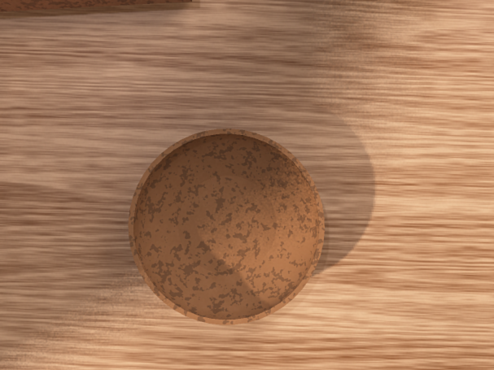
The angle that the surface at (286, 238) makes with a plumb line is 60 deg.
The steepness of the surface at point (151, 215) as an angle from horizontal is 41 deg.
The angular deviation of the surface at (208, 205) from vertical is 90 deg.
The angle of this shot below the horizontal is 88 deg.
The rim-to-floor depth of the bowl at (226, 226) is 0.8 inches.
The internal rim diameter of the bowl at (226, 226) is 3.6 inches.
